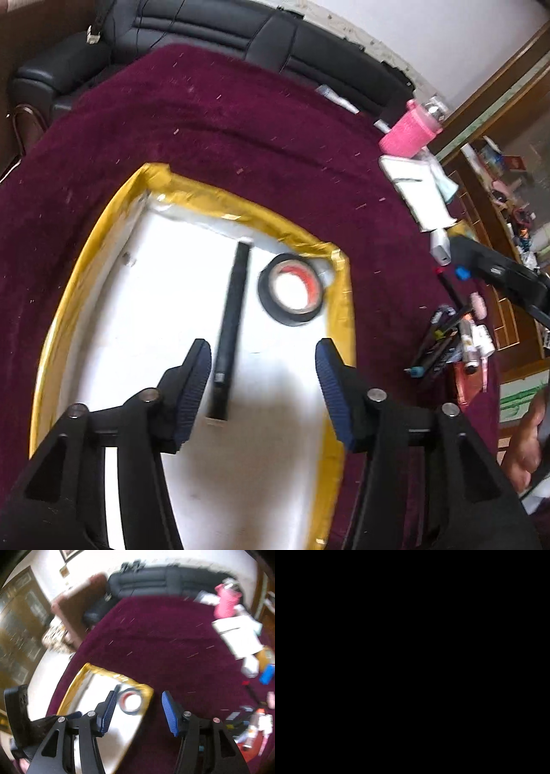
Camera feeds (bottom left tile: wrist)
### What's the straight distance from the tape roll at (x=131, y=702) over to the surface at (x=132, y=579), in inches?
That's roughly 51.9 in.

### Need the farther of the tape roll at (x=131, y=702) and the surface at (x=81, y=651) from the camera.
I'd go with the surface at (x=81, y=651).

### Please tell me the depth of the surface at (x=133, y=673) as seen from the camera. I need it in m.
0.273 m from the camera.

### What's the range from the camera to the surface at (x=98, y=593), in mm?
1053 mm, roughly.

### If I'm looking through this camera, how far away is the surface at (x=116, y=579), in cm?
Estimated at 97.4 cm.

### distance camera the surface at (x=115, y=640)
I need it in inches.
The camera is 13.8 in from the surface at (x=115, y=640).

